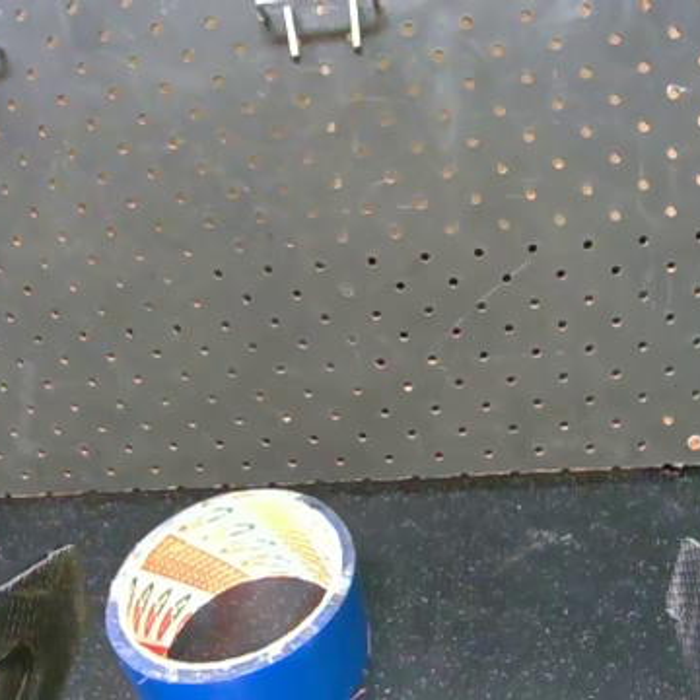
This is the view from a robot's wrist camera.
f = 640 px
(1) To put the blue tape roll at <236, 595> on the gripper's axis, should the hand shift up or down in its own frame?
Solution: Go down.
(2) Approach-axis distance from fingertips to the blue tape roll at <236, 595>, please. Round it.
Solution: 13 cm from the fingertips.
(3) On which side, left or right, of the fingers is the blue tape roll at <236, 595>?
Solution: For the blue tape roll at <236, 595>, it's left.
